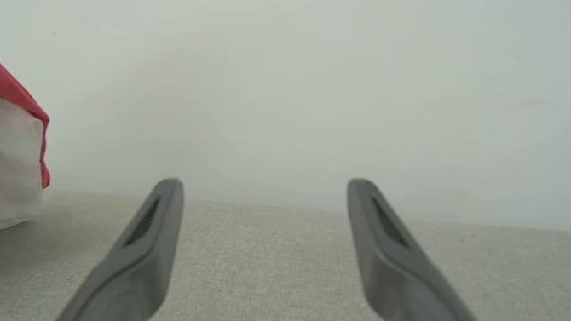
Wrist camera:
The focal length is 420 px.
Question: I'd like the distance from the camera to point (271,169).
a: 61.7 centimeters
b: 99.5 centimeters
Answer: a: 61.7 centimeters

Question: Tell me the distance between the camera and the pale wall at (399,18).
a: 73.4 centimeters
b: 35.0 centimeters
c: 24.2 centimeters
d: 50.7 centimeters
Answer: d: 50.7 centimeters

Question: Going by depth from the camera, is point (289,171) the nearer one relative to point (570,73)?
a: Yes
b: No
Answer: b: No

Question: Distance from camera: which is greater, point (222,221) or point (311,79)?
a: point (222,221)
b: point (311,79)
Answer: b: point (311,79)

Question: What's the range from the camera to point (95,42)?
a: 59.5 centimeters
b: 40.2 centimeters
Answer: a: 59.5 centimeters

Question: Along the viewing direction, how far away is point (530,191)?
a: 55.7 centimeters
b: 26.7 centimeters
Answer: a: 55.7 centimeters

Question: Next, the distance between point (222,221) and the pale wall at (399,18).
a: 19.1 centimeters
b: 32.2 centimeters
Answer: b: 32.2 centimeters

